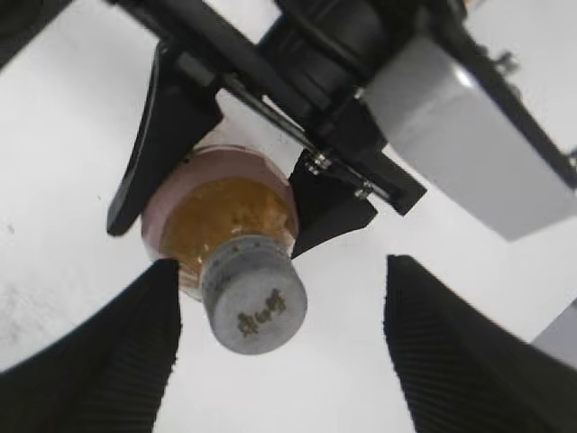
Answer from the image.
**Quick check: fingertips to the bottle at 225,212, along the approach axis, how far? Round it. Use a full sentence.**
The along-axis distance from the fingertips to the bottle at 225,212 works out to 4 cm.

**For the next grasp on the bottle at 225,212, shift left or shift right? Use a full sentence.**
In the photo, the bottle at 225,212 is found to the left of the gripper.

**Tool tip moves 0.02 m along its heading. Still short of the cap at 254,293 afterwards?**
No

